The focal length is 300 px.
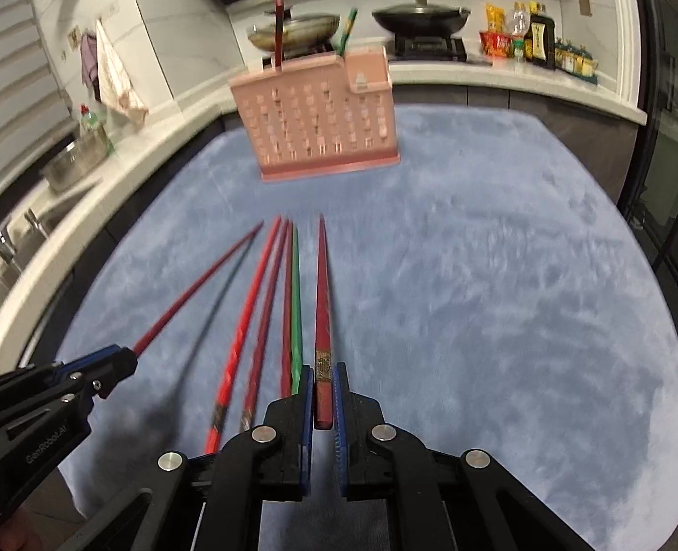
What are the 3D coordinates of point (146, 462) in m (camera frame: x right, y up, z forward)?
(-0.144, -0.138, 0.161)

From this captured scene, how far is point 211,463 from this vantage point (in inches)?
2.40

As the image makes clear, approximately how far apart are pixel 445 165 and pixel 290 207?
19.6 centimetres

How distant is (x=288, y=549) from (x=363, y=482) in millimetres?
127

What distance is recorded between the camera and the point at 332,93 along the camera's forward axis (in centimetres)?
29.5

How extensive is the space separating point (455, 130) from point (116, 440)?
0.576m

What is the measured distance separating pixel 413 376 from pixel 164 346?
0.211 m

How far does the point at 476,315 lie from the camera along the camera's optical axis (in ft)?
0.664

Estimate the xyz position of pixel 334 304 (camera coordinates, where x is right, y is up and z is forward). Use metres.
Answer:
(-0.003, -0.022, 0.232)

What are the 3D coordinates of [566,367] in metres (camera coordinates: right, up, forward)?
(0.158, -0.059, 0.158)

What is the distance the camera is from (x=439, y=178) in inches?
12.77

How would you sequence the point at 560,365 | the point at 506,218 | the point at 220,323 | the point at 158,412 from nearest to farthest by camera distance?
the point at 560,365
the point at 158,412
the point at 220,323
the point at 506,218

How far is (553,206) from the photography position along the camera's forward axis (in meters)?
0.268

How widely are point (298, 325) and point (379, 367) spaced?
6.9cm

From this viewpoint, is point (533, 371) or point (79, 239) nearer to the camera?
point (533, 371)

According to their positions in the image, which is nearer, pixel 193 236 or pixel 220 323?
pixel 220 323

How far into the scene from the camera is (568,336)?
17.3 centimetres

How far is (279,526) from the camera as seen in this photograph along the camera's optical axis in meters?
0.128

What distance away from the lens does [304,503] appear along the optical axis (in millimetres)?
137

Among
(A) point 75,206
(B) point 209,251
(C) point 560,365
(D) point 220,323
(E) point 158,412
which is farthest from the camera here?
(A) point 75,206

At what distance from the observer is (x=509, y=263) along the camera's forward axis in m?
0.228

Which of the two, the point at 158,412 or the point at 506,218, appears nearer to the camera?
the point at 158,412

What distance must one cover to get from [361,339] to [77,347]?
332 mm
